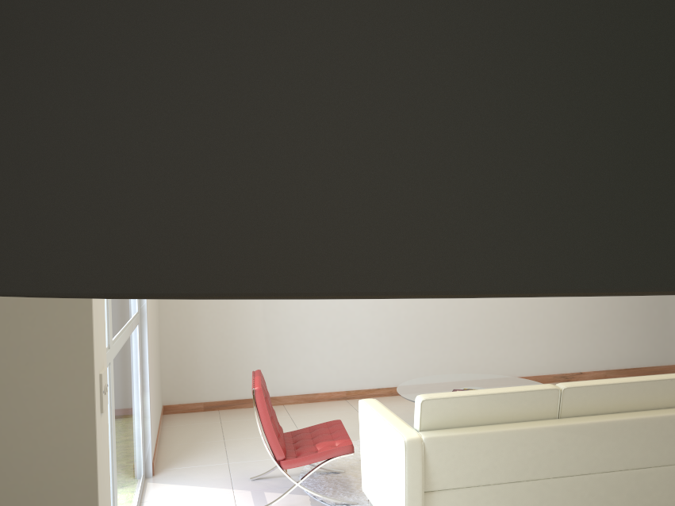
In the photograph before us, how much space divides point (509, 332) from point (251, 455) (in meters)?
3.71

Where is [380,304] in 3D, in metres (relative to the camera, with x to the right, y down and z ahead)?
(0.48, 0.58, 7.97)

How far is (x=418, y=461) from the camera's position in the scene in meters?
3.57

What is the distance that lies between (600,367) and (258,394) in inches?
211

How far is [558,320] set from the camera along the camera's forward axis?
842 cm

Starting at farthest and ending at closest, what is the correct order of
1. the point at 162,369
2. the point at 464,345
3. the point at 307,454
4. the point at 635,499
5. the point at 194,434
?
the point at 464,345 → the point at 162,369 → the point at 194,434 → the point at 307,454 → the point at 635,499

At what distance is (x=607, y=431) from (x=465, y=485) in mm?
814

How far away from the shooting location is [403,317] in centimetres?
803

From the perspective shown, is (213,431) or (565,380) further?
(565,380)

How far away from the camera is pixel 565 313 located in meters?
8.44

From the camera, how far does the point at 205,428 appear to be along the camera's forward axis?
6832 mm

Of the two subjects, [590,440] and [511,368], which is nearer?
[590,440]

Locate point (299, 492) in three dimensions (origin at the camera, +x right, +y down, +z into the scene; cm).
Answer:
(-27, 167, 499)

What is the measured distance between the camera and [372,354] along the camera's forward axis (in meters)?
7.96

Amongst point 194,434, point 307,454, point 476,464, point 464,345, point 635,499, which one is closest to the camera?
point 476,464

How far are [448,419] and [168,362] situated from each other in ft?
14.8

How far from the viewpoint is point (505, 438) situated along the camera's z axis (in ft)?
12.0

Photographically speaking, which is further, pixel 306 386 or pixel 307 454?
pixel 306 386

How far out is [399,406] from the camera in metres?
7.47

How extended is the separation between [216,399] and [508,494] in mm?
4450

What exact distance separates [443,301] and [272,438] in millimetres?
3921

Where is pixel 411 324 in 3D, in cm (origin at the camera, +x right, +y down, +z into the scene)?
(84, 82, 805)

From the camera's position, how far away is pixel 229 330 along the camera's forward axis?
7.62 m
